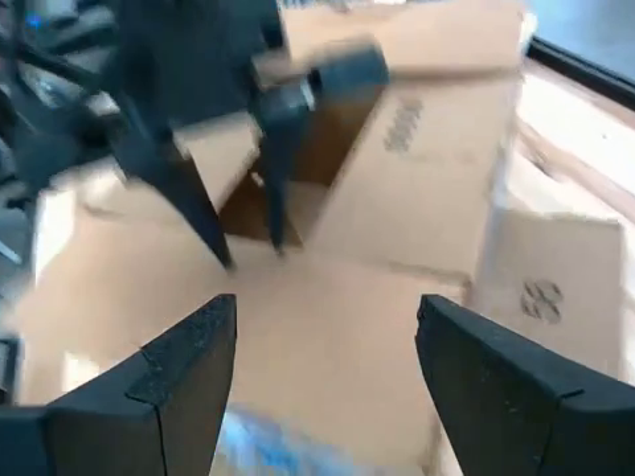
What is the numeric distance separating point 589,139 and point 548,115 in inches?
2.31

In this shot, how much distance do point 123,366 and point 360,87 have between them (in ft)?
0.56

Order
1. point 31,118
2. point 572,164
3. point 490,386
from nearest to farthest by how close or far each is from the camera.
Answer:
point 490,386, point 31,118, point 572,164

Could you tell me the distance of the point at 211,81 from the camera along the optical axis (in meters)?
0.17

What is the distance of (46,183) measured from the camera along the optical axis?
0.20 m

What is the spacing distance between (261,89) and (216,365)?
155mm

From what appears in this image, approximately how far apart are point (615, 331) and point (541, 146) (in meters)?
0.23

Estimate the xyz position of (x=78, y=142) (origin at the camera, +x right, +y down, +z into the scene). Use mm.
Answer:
(-113, -45, 194)

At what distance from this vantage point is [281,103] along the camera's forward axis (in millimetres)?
201

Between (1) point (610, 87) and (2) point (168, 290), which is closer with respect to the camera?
(2) point (168, 290)

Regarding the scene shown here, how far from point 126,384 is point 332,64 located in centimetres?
17.5

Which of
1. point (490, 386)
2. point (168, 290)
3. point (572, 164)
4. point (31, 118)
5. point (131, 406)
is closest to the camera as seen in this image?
point (131, 406)

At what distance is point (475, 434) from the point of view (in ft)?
0.26

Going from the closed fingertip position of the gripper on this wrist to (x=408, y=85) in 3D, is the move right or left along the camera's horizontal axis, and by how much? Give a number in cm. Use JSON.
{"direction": "right", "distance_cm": 6.7}

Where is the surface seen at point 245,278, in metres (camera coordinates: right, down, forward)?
(-0.043, 0.024, 0.251)

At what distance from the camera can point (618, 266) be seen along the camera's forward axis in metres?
0.38

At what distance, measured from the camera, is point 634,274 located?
375 mm

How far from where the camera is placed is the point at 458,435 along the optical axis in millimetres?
86

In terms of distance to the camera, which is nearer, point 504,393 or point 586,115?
point 504,393

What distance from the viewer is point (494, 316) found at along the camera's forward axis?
14.40 inches

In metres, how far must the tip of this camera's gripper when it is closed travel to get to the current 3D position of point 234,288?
0.15

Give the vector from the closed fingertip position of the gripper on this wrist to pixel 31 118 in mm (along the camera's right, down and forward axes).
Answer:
(-136, -75, 80)

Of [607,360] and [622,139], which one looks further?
[622,139]

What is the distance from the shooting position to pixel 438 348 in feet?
0.31

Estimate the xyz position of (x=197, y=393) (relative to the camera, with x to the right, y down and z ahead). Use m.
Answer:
(-0.021, 0.027, 0.072)

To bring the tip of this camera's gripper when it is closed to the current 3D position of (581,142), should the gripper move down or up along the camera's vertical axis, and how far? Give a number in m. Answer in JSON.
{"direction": "up", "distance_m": 0.125}

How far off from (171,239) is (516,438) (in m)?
0.24
